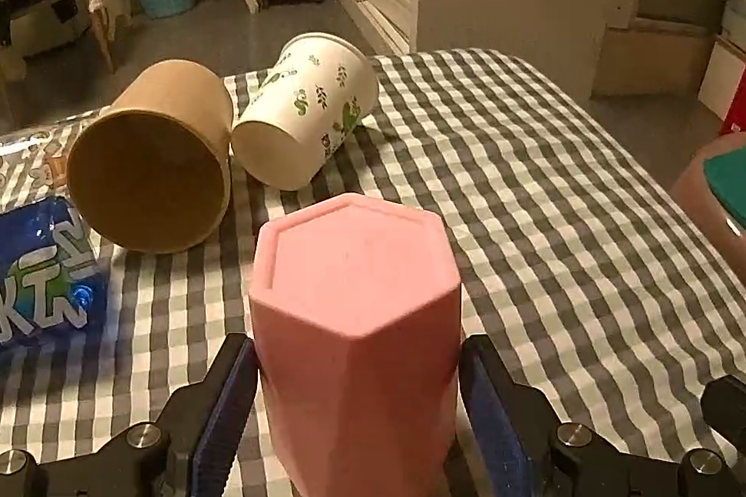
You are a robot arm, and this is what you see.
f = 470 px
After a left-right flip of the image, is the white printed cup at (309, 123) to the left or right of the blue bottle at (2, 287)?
Left

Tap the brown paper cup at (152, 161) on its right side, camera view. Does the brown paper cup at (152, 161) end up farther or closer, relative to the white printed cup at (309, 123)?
Farther

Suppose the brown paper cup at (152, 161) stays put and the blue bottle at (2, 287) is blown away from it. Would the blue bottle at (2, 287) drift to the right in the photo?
No

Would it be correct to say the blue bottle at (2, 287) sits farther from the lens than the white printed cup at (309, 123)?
No

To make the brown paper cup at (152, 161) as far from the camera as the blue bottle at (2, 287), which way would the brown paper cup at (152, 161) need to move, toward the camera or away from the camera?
Toward the camera

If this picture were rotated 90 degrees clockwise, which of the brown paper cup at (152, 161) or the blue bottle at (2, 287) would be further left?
The blue bottle

